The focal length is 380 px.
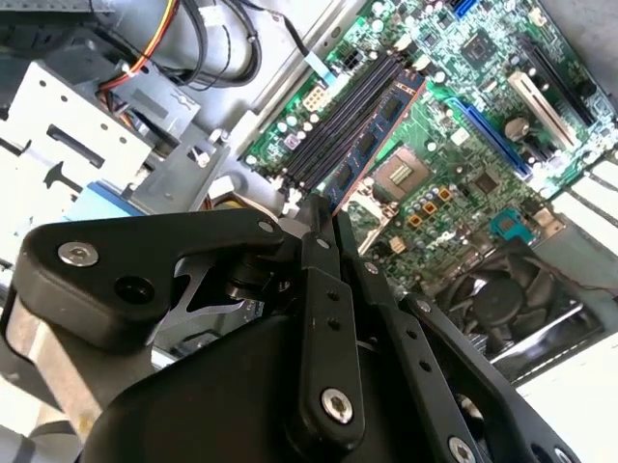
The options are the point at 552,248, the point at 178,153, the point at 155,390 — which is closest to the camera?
the point at 155,390

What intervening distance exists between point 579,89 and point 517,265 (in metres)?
0.153

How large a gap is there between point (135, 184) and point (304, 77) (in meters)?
0.170

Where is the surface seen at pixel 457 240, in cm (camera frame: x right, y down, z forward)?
(15.2, 1.0, 38.7)

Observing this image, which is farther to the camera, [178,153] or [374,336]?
[178,153]

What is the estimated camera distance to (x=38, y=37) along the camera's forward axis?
0.215m

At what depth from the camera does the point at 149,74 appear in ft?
0.878

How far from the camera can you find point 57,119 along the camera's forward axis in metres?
0.183

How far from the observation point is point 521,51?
29.9 cm

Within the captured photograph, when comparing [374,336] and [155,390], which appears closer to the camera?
[155,390]

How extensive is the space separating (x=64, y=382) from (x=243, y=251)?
0.049m

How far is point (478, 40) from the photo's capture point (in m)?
0.294

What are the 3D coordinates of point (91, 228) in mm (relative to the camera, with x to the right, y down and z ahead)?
(-44, -1, 76)

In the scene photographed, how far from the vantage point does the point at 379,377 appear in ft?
0.267

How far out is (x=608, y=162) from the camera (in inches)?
13.31

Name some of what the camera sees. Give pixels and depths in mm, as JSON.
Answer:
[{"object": "ram", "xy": [376, 136], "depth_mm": 149}]

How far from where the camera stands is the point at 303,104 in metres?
0.314

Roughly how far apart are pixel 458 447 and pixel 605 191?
353 millimetres
